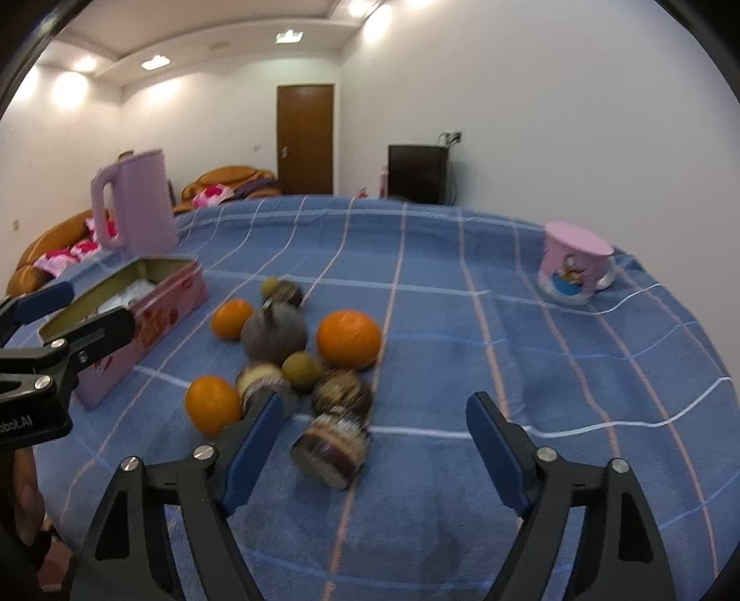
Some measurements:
Point (434, 121) — depth (metres)? No need to be exact. Leave out the unit. Answer: 1.5
does the camera sit more than 0.4 m from point (524, 341)
Return a boolean. Answer: False
Camera-to-point (188, 136) range (metres)? No need to be exact. Leave out the unit. Answer: 2.8
Estimate the true distance between point (249, 102) and point (508, 186). Answer in metres. No need to be exact. Leave out the unit. Answer: 3.9
Distance of point (255, 88) from the lens (metres)? No need to be exact. Leave out the unit. Answer: 2.8
